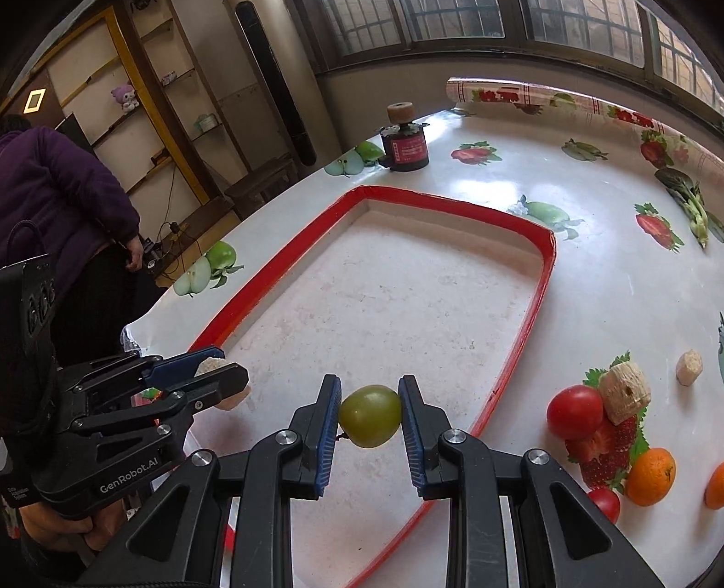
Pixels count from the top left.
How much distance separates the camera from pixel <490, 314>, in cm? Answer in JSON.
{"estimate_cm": 18.3}
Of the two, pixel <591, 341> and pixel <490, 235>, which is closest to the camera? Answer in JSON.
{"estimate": "pixel <591, 341>"}
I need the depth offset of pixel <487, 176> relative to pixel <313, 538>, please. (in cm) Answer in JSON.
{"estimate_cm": 18.3}
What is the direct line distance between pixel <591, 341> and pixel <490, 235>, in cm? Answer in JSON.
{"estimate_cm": 12.3}
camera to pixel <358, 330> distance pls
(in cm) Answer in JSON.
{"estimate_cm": 20.6}
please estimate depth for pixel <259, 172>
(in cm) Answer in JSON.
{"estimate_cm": 148.9}
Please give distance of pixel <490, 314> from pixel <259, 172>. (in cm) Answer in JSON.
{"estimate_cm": 165.2}
